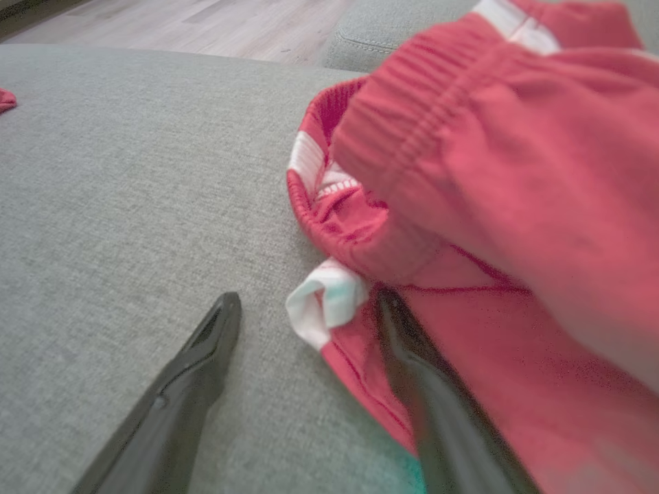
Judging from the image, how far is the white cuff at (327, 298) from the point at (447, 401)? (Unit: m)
0.036 m
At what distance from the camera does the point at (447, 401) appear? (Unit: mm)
68 mm
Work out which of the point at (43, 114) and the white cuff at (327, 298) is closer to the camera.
The white cuff at (327, 298)
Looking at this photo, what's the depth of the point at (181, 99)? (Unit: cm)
20.0 cm
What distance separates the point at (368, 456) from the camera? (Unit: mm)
77 mm
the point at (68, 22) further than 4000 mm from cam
No
